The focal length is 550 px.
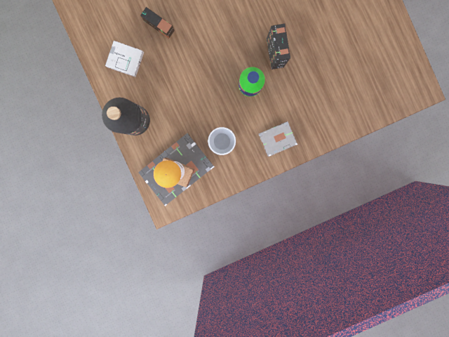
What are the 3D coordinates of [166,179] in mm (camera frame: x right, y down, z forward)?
(-135, 25, 1287)

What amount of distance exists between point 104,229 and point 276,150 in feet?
3.17

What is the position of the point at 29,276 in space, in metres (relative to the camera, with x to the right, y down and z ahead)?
(-0.796, 0.438, 2.239)

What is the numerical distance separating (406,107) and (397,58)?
0.472 feet

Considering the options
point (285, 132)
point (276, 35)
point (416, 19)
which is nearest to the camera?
point (276, 35)

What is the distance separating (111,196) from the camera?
7.309 feet

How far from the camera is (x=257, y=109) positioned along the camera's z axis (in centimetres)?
159.0

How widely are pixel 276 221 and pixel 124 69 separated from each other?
3.185 ft

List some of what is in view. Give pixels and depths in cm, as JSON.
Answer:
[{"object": "box", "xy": [157, 22], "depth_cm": 151.5}]

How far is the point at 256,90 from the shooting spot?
1.47 metres

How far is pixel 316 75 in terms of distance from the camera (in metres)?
1.59

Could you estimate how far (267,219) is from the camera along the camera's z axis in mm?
2231

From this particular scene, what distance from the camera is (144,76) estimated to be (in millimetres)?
1587

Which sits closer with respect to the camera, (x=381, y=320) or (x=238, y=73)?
(x=381, y=320)

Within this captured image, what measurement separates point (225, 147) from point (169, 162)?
0.32m

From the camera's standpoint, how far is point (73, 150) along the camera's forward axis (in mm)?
2222

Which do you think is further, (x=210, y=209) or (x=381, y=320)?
(x=210, y=209)

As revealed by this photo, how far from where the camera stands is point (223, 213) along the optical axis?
7.316 feet
